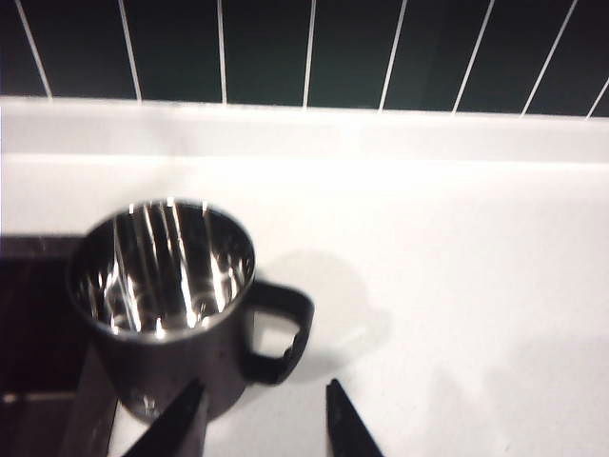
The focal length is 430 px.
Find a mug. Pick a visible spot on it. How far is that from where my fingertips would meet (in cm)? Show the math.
Where the fingertips would meet: at (269, 395), depth ≈ 9.6 cm
Mug: at (166, 290), depth ≈ 25.1 cm
Ahead = object depth − fingertip depth = 25.1 − 9.6 = 15.5 cm
Right of the fingertips ≈ -7.4 cm
Down from the fingertips ≈ 0.0 cm
Distance = √(ahead² + right² + down²) = √(15.5² + (-7.4)² + 0.0²) = 17.2 cm
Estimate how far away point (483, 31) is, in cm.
39.0
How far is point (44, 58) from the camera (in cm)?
36.7
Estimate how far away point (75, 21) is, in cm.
34.9
